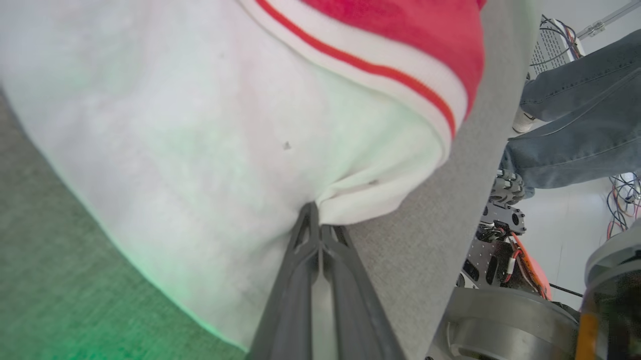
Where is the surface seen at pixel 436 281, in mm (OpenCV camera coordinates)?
(75, 70, 156)

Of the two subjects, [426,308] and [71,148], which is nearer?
[71,148]

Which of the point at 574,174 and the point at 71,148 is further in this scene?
the point at 574,174

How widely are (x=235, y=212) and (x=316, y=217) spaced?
0.03 m

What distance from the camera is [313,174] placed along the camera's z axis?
0.11 meters

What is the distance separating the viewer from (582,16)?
952mm

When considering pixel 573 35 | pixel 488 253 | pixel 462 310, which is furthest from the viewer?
pixel 573 35

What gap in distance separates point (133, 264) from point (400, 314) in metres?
0.13

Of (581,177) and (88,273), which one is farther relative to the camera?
(581,177)

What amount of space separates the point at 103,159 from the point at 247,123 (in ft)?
0.17

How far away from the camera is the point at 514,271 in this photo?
1.435 ft

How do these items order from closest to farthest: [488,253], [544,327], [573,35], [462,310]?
[544,327] → [462,310] → [488,253] → [573,35]

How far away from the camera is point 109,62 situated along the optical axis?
83 mm

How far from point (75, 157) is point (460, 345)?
1.373ft

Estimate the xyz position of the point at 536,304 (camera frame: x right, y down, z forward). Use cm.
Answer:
(26.6, 16.3, 28.7)

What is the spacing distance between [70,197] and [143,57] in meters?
0.06

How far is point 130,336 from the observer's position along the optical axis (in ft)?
0.28

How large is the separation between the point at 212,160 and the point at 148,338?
0.07 metres

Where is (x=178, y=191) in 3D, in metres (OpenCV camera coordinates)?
(-0.054, 0.007, 0.093)

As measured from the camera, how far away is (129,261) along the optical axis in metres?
0.09

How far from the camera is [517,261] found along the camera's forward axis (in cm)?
43.9

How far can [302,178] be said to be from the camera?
112 millimetres

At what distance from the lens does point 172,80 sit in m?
0.09
